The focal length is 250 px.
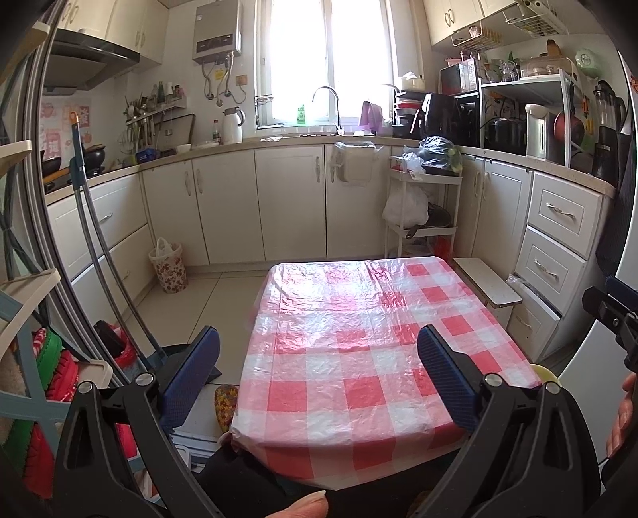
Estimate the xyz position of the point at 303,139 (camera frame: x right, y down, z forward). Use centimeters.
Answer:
(-6.8, -62.9, 116.5)

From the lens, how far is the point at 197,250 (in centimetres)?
139.6

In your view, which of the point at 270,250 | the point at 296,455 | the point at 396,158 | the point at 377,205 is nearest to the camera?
the point at 296,455

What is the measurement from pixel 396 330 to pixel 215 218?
1211 millimetres

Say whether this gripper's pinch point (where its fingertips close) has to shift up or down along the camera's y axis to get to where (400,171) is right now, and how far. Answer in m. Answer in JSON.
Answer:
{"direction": "up", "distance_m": 0.454}

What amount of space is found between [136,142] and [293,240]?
143.1 cm

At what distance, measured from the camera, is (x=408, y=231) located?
1.11 m

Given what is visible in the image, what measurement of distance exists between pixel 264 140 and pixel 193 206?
1.828 ft

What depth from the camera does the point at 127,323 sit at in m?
1.01

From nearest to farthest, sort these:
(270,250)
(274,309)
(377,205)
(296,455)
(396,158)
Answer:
(296,455), (274,309), (396,158), (377,205), (270,250)

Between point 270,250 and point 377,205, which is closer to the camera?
point 377,205

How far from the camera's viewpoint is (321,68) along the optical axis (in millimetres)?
1473

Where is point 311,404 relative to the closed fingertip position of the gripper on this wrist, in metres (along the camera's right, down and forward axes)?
(-0.006, 0.165, 0.167)

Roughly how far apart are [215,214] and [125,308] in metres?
0.75

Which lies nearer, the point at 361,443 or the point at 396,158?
the point at 361,443

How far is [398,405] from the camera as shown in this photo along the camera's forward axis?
0.28 metres

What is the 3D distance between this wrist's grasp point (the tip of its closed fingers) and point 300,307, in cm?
38.4

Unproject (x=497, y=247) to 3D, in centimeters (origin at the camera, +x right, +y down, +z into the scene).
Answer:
(83.7, -6.1, 91.2)

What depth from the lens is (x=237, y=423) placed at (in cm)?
26.0

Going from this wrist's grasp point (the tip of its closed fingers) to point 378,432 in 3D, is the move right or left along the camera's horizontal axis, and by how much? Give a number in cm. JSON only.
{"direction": "right", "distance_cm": 8.0}

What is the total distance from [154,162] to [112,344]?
3.482 ft

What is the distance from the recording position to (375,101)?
1572 mm

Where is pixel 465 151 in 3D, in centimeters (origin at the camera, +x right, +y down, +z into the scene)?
(79.3, -58.0, 104.0)

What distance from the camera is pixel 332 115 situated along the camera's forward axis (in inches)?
62.28

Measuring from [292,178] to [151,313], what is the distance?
108.3 centimetres

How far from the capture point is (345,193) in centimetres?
129.5
